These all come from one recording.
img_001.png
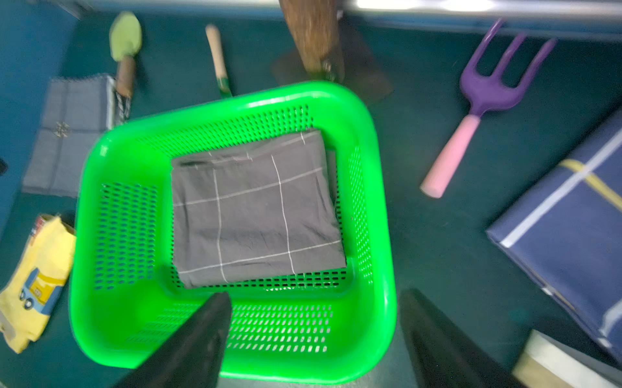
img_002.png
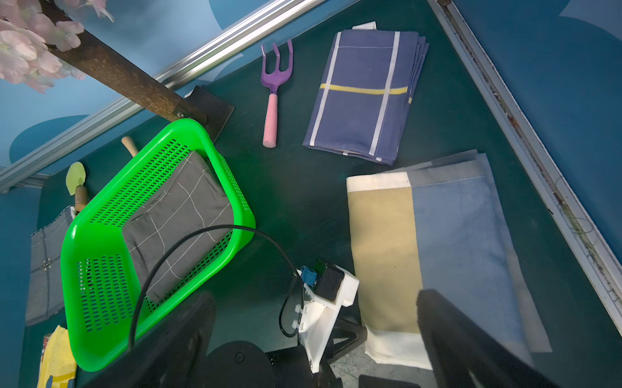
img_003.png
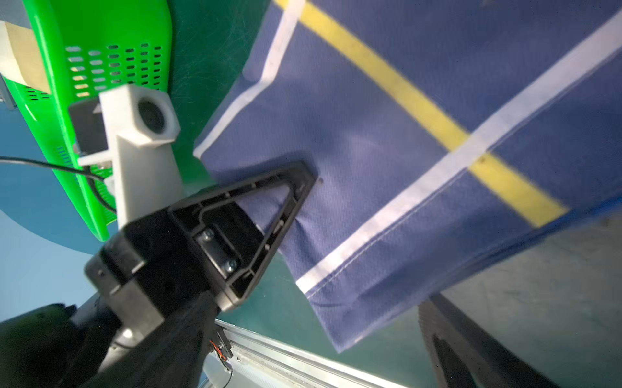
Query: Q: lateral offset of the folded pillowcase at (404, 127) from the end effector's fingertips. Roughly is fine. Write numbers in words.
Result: right forty-eight millimetres
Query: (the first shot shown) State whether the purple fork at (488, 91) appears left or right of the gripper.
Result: right
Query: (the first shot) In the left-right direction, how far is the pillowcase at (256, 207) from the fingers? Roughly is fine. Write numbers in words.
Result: left seventy-five millimetres
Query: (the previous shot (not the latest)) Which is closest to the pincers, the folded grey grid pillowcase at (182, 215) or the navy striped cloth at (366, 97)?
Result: the navy striped cloth
